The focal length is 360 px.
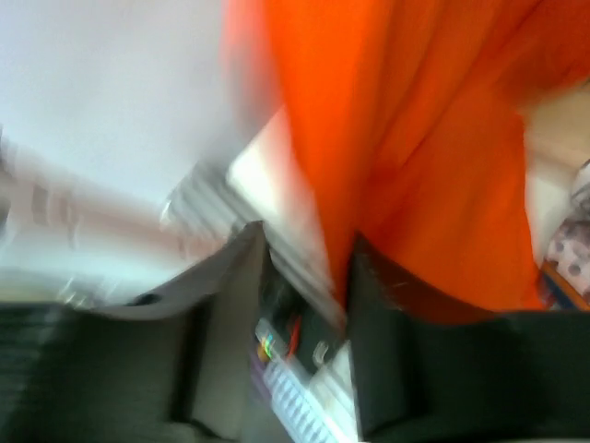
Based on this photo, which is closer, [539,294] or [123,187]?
[539,294]

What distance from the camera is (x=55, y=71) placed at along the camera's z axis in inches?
16.15

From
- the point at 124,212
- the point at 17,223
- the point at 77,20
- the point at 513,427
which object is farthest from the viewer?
the point at 77,20

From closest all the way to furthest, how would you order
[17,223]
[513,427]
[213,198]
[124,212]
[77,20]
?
[513,427], [17,223], [124,212], [77,20], [213,198]

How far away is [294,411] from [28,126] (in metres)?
0.46

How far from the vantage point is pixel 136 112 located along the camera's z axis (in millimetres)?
489

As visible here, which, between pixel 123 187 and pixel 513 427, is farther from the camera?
pixel 123 187

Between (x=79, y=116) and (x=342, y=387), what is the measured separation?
1.496 ft

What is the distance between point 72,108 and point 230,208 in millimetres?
264

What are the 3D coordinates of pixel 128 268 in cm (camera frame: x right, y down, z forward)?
(-11.5, 2.9, 24.1)

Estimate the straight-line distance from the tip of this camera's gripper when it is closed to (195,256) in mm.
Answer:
169

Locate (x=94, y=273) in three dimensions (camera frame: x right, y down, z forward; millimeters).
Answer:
(-131, 31, 229)

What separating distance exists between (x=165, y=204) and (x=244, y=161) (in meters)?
0.15

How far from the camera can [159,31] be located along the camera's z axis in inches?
18.14

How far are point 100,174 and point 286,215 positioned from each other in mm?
269

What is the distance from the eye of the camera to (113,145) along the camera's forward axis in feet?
1.61

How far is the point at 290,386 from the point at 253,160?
37.8cm

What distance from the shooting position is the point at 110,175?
508 mm

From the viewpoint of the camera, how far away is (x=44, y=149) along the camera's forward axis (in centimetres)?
44.7

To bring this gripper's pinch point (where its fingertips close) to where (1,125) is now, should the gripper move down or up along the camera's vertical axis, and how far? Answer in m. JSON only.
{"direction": "up", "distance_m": 0.131}

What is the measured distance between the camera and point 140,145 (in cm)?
51.3

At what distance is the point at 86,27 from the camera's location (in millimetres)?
409

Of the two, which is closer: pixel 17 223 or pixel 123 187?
pixel 17 223

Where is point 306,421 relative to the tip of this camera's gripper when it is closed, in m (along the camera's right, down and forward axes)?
(0.009, 0.205, 0.254)

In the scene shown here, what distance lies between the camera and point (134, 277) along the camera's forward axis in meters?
0.24

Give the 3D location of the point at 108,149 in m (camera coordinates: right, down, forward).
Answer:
(-0.261, -0.102, 0.489)

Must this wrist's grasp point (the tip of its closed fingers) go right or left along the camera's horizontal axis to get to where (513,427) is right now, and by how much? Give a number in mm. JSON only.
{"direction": "right", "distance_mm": 39}
